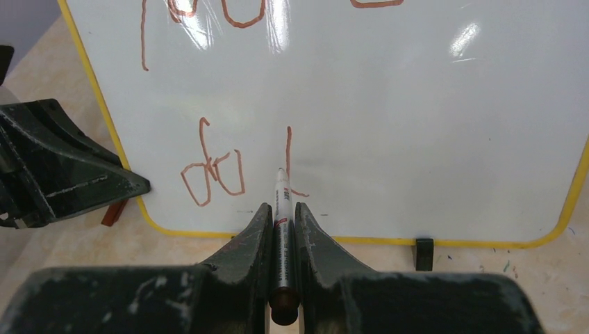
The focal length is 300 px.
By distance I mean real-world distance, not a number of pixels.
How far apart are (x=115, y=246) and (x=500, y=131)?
37.4cm

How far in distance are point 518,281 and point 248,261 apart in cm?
26.5

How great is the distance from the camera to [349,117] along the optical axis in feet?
0.689

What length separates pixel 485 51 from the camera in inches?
6.92

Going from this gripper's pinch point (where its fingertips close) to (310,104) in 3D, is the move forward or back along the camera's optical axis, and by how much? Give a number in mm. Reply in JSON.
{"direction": "forward", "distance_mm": 61}

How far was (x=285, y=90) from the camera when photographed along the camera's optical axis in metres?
0.209

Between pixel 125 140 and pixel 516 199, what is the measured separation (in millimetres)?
308

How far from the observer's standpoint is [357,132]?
8.40 inches

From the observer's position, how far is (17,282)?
1.086 feet

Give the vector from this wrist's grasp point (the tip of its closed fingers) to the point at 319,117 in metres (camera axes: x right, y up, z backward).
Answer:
(0.022, 0.057, -0.064)

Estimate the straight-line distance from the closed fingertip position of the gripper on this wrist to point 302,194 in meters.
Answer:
0.097

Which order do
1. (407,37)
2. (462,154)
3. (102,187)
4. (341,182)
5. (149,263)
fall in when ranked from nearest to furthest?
(407,37) → (462,154) → (341,182) → (102,187) → (149,263)

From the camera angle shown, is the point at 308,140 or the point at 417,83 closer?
the point at 417,83

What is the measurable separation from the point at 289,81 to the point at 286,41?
0.025 metres

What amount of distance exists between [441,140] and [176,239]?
27.0 cm

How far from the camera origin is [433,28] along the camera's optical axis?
0.175m

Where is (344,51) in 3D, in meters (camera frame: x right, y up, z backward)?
(0.031, 0.075, -0.190)

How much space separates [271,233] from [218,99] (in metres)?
0.137

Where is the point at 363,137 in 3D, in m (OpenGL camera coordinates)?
(0.049, 0.022, -0.214)

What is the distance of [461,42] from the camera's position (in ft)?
0.577

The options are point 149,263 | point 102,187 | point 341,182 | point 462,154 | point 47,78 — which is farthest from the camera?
point 47,78

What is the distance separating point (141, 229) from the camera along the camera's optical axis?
0.331m

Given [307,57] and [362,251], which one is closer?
[307,57]

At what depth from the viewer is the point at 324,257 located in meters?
0.085

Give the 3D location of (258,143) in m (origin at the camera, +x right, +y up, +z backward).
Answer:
(-0.029, 0.019, -0.232)

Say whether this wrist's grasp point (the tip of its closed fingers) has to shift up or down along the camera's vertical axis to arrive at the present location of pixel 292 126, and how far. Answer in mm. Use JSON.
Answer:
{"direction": "up", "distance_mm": 51}

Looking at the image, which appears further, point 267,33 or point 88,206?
point 88,206
